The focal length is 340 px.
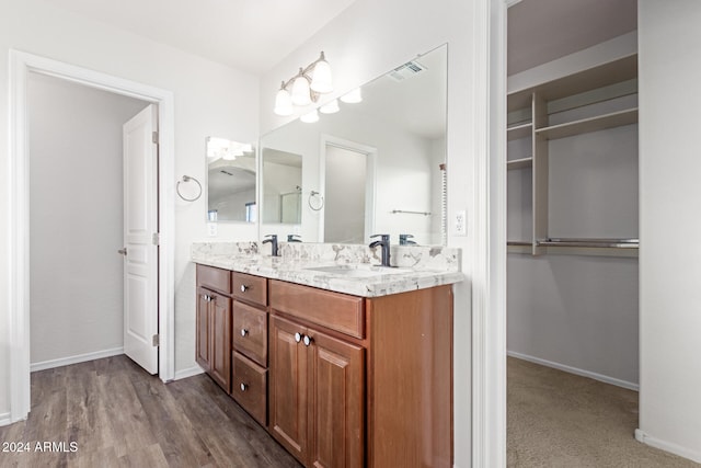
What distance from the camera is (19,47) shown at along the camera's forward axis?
6.58ft

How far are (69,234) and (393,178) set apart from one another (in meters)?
2.78

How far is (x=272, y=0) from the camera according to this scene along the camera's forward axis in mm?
2041

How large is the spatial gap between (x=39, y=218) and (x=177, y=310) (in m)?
1.38

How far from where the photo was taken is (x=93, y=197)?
299 cm

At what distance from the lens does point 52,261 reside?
2805 millimetres

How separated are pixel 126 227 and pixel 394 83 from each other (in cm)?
257

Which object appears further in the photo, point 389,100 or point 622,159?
point 622,159

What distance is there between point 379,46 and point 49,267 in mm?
3047

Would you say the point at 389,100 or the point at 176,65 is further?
the point at 176,65

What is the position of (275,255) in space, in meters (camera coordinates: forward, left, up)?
(2.72, 0.59, -0.17)

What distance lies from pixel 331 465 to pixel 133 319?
7.66 ft

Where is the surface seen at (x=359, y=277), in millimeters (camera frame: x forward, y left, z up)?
(1360, -37, -173)

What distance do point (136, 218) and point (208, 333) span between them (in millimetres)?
1193

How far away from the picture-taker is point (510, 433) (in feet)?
6.20

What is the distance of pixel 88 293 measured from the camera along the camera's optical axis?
2.96m

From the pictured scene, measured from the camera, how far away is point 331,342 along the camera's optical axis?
52.1 inches

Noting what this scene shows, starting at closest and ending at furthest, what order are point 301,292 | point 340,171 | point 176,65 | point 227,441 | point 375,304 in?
1. point 375,304
2. point 301,292
3. point 227,441
4. point 340,171
5. point 176,65

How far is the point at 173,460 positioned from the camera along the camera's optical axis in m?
1.62

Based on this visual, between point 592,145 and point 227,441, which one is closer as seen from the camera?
point 227,441

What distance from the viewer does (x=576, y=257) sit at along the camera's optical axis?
8.98 ft

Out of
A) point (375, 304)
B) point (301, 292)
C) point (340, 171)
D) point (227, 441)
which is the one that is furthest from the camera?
point (340, 171)

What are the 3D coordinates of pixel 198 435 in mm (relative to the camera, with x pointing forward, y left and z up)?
(1824, 804, -1069)
